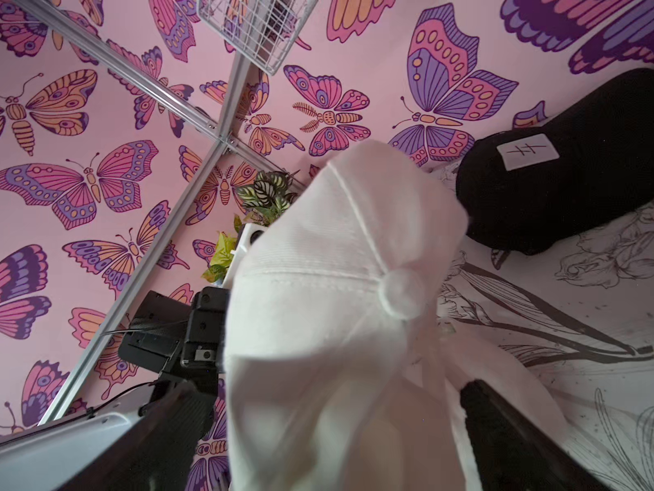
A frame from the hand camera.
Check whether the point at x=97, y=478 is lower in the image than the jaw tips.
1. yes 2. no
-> 1
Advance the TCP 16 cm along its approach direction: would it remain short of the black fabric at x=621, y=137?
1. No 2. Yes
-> 2
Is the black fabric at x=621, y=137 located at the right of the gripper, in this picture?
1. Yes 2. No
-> 1
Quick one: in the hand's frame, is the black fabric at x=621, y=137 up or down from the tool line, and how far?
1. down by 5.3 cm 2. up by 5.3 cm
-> 2
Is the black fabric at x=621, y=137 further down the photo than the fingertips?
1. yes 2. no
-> 2
